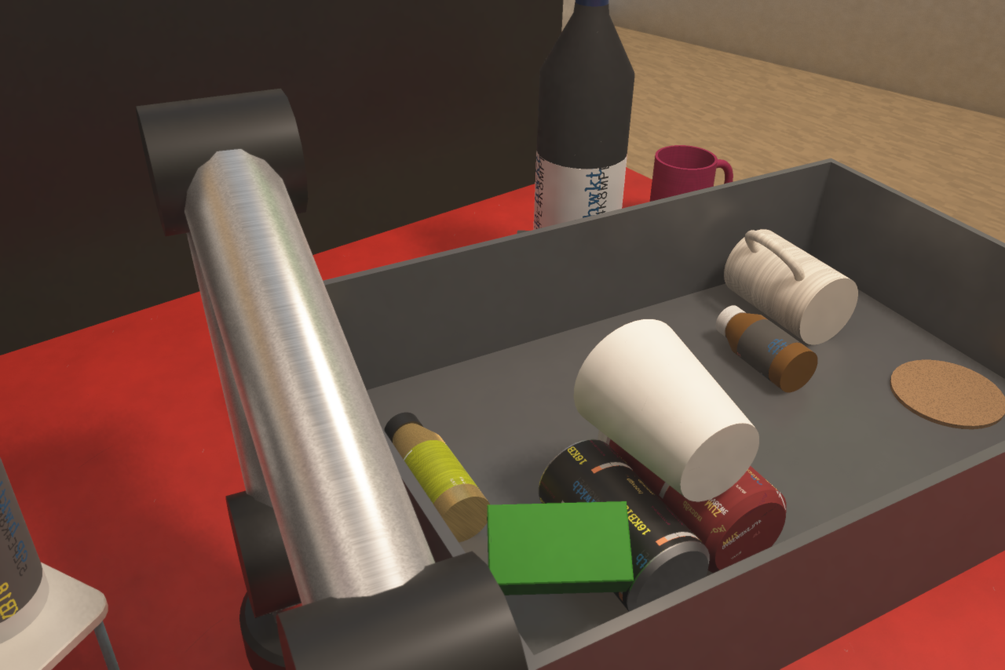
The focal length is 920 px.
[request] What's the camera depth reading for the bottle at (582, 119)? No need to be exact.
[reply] That's 831 mm.
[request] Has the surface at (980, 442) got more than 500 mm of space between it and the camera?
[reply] Yep.
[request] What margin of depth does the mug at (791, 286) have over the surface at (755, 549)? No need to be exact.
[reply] Around 228 mm deeper.
